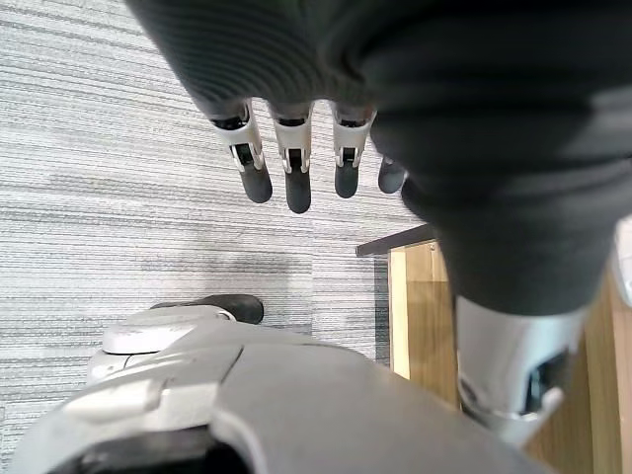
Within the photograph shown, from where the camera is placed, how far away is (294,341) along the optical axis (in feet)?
0.405

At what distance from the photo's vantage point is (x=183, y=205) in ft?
1.729

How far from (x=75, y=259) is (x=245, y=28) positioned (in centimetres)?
56.6

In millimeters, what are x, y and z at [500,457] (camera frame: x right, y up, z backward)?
(40, -47, -66)

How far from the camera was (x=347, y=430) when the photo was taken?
6.6 centimetres

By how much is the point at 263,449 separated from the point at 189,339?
0.550 ft

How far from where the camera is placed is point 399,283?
0.529 m

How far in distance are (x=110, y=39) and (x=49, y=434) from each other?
0.661m

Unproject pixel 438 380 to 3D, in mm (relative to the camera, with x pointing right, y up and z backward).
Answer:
(198, -229, -507)

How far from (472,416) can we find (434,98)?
0.242 feet

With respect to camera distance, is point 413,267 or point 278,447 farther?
point 413,267

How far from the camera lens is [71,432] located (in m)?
0.083

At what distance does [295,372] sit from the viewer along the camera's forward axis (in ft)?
0.296

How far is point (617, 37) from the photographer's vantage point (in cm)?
3.4

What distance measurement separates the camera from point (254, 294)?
548 mm

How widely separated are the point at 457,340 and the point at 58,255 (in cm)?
59.8

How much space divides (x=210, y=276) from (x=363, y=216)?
325 mm

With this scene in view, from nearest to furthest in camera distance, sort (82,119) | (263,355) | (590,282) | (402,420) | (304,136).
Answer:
(590,282)
(402,420)
(263,355)
(304,136)
(82,119)

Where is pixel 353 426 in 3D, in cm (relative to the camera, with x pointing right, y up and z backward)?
(0.7, -4.0, -6.6)

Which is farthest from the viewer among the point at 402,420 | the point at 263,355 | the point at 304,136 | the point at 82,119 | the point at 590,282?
the point at 82,119

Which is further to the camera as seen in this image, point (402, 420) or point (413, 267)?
point (413, 267)

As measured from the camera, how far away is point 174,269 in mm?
514

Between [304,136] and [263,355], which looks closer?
[263,355]
